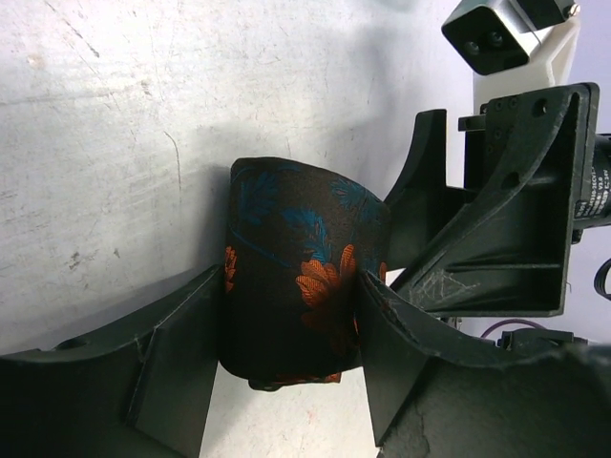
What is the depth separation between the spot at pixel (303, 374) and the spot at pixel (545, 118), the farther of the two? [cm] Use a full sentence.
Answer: In this image, the spot at pixel (545, 118) is behind the spot at pixel (303, 374) by roughly 2.5 cm.
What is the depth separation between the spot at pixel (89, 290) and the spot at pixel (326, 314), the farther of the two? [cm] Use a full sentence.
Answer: In this image, the spot at pixel (326, 314) is behind the spot at pixel (89, 290) by roughly 2.4 cm.
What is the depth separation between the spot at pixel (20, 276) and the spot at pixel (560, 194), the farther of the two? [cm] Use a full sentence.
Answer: In this image, the spot at pixel (560, 194) is behind the spot at pixel (20, 276) by roughly 6.9 cm.
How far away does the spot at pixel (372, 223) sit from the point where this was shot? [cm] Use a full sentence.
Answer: The spot at pixel (372, 223) has a depth from the camera of 15.0 cm.
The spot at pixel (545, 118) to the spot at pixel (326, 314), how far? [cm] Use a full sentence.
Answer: In the real scene, the spot at pixel (545, 118) and the spot at pixel (326, 314) are separated by 12.4 cm, point to point.
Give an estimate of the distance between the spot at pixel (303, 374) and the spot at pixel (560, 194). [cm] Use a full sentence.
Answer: Between the spot at pixel (303, 374) and the spot at pixel (560, 194), the distance is 13.6 cm.
